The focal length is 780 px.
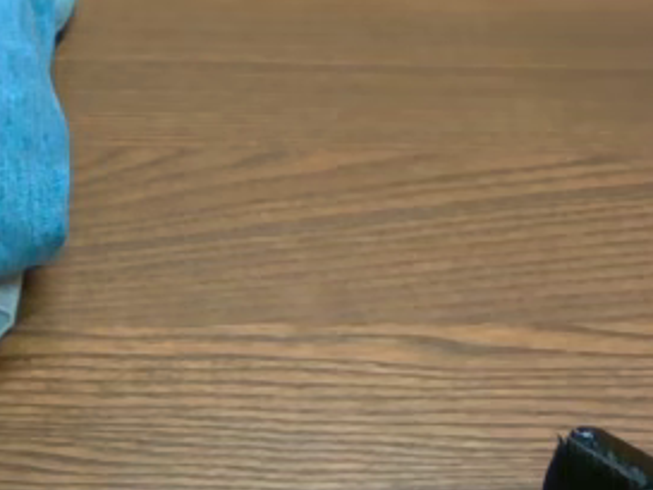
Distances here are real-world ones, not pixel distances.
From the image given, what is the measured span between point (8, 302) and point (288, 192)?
0.154 meters

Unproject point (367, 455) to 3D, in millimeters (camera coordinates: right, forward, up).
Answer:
(12, 283, -73)

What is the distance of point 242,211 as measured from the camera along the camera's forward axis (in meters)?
0.365

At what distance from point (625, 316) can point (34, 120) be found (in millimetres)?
260

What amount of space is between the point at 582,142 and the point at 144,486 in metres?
0.320

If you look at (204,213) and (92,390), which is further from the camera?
(204,213)

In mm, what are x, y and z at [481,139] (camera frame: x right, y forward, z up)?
(83, 448, 59)

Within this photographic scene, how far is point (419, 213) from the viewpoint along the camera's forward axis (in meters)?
0.388

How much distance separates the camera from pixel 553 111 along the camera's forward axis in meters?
0.483

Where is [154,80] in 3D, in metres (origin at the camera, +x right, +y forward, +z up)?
(-0.100, 0.435, 0.096)

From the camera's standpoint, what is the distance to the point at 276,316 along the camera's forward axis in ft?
1.054

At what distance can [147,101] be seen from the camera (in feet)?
1.370

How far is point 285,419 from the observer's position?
0.940ft

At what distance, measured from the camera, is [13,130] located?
247mm

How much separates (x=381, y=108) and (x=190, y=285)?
7.23 inches

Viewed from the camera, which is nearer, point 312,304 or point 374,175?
point 312,304

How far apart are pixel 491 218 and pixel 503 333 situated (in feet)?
0.243

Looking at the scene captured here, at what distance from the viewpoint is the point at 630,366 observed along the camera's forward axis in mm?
340

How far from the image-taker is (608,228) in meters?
0.407

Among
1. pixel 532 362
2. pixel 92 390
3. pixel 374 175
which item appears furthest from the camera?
pixel 374 175

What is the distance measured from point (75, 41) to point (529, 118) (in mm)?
275

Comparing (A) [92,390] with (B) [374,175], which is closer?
(A) [92,390]

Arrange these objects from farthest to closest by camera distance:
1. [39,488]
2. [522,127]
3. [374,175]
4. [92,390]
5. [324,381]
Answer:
[522,127], [374,175], [324,381], [92,390], [39,488]
